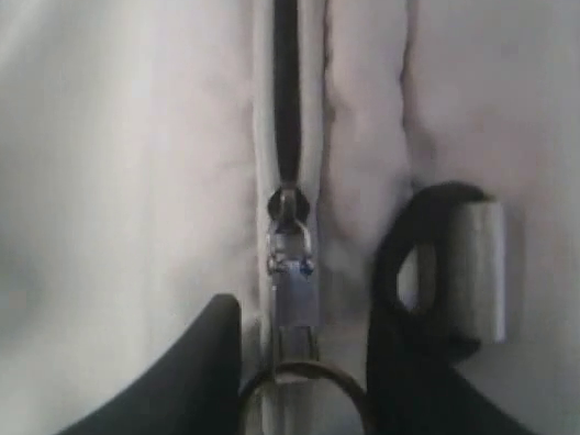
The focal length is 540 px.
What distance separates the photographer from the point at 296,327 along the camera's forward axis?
11.3cm

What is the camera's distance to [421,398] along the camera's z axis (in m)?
0.080

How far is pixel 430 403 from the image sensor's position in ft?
0.255

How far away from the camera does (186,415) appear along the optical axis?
0.241 ft
